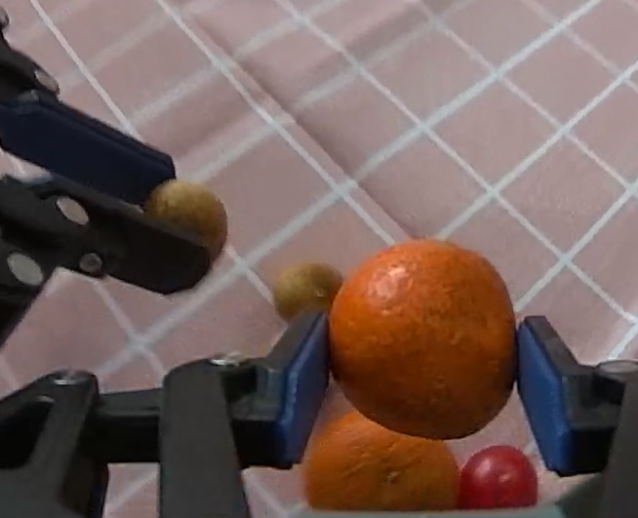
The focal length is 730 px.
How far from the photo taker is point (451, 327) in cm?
13.7

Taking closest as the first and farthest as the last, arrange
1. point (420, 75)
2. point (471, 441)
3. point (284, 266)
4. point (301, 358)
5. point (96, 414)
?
point (96, 414) < point (301, 358) < point (471, 441) < point (284, 266) < point (420, 75)

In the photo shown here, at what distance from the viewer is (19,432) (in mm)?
89

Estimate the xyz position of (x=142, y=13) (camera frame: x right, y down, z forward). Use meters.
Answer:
(-0.082, -0.108, 0.309)

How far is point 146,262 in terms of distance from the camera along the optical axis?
16.7cm

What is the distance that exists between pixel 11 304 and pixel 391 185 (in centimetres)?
17.6

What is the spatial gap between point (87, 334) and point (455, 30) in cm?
20.1

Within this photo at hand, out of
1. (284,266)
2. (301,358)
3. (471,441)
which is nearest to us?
(301,358)

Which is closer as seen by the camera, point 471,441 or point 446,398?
point 446,398

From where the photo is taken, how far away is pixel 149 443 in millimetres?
98

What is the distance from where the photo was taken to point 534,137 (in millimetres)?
286

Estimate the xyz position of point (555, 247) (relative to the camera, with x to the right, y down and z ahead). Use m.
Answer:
(0.089, -0.003, 0.265)

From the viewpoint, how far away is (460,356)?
13.6 cm

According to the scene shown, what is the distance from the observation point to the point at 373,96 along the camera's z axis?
29.2 centimetres

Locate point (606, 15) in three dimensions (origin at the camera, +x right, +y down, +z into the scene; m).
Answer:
(0.137, -0.116, 0.316)

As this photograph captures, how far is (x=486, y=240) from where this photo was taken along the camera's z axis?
26.6 centimetres

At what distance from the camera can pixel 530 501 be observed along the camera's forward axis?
20.7 cm

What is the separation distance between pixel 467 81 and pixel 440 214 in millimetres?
66

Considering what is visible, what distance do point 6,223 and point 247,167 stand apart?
0.500 feet

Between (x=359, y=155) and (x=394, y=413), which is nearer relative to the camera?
(x=394, y=413)

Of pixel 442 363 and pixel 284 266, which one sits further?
pixel 284 266

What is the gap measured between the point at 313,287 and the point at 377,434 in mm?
55

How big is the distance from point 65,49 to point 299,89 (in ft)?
0.354
